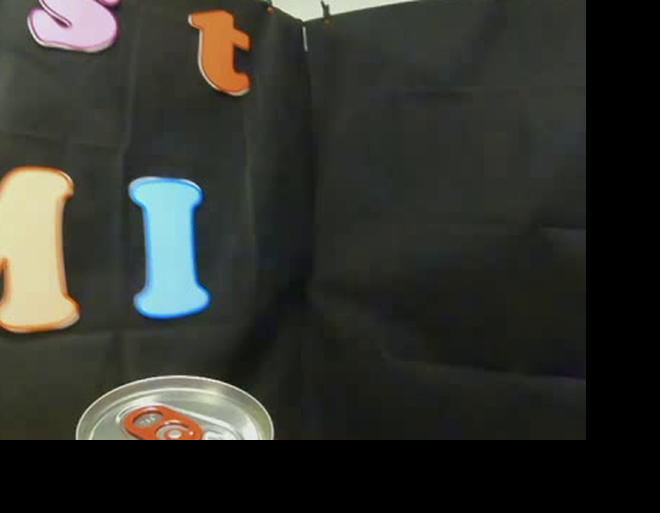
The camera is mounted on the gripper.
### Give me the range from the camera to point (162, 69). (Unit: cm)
86.9 centimetres

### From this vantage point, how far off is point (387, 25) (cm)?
111.0 centimetres

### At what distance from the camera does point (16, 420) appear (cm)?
54.0 centimetres

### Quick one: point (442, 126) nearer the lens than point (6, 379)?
no

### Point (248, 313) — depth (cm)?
91.8 centimetres

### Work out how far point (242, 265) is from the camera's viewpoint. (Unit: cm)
91.9 centimetres

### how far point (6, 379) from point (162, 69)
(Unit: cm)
73.1 centimetres

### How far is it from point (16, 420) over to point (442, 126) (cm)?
108.6 centimetres

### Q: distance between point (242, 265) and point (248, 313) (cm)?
11.3 centimetres

